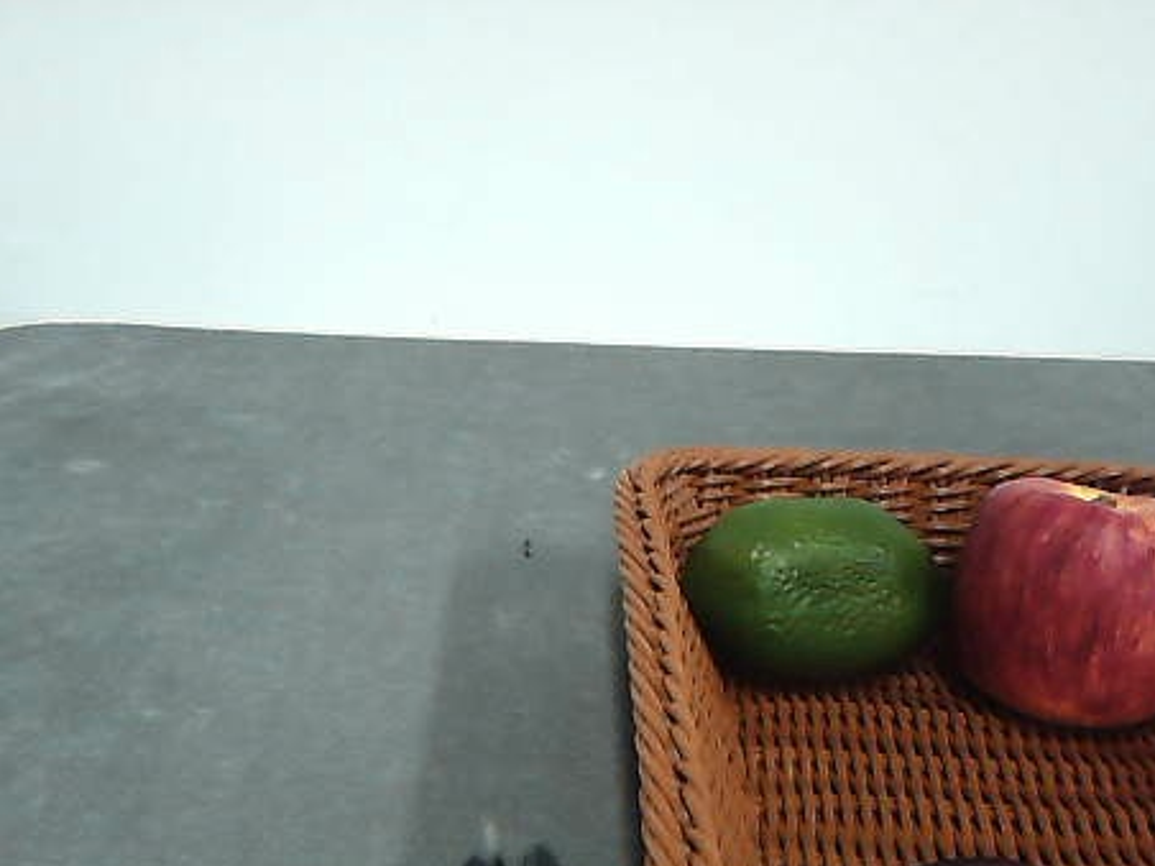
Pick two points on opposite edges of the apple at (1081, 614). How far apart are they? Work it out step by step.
True span ≈ 6.6 cm
Edge pixels: (1063, 721), (1103, 494)
Span in pixels = √((1103 - 1063)² + (721 - 494)²) = 230 px
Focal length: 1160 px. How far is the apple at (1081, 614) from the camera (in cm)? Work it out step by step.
Depth = focal length · true span / span in pixels = 1160 · 6.6 / 230 = 33.3 cm
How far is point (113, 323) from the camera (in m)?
0.738
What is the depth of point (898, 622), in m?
0.351
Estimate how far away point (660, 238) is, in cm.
70.5
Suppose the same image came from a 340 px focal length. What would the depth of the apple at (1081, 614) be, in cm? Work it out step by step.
Depth = focal length · true span / span in pixels = 340 · 6.6 / 230 = 9.8 cm
